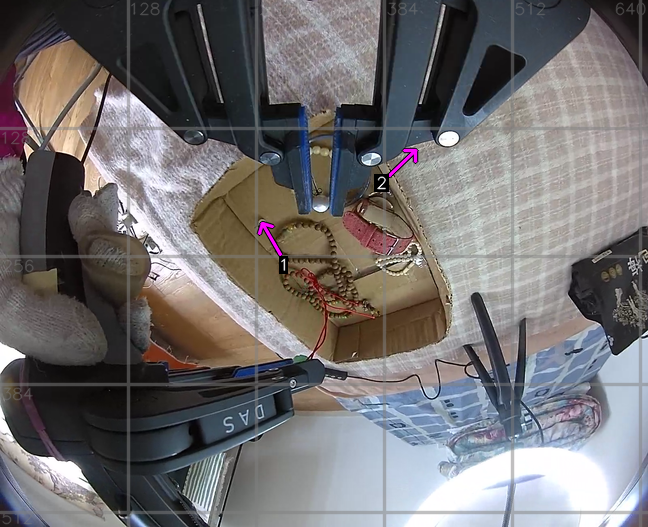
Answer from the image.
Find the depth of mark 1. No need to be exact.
10 in

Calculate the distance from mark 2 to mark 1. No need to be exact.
7 in

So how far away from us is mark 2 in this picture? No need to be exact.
7 in

